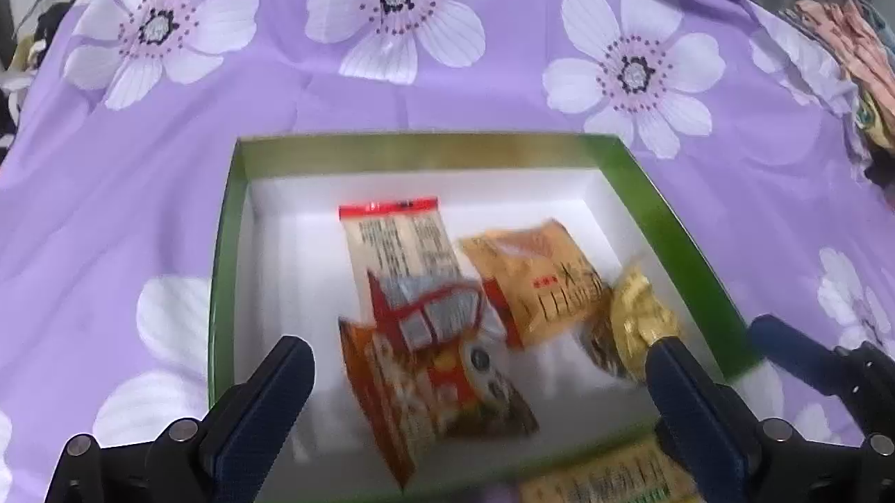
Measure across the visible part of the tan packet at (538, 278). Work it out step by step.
True span: about 6.9 cm
Opposite edges: (515, 231), (563, 329)
Span in the image = sqrt((563 - 515)^2 + (329 - 231)^2) = 109 px
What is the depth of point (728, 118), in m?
0.48
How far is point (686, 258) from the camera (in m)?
0.25
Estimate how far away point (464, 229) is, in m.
0.30
